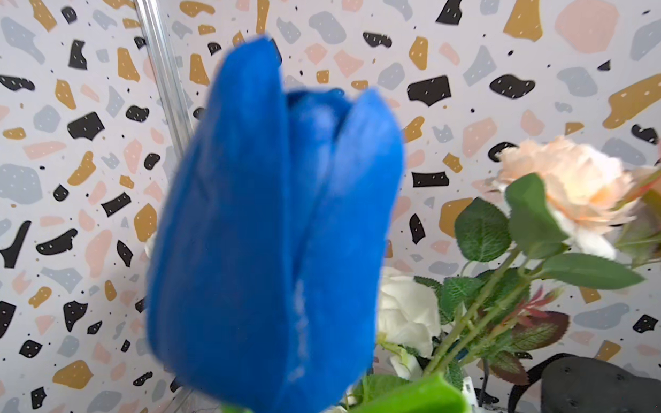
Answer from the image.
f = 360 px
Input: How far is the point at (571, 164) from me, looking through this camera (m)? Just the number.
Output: 0.209
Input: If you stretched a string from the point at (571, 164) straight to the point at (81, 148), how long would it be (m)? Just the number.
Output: 0.600
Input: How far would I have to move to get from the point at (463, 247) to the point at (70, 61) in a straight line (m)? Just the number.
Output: 0.580
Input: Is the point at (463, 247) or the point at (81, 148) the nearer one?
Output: point at (463, 247)
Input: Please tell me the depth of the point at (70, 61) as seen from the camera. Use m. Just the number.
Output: 0.493
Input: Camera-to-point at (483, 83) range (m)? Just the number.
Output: 0.506
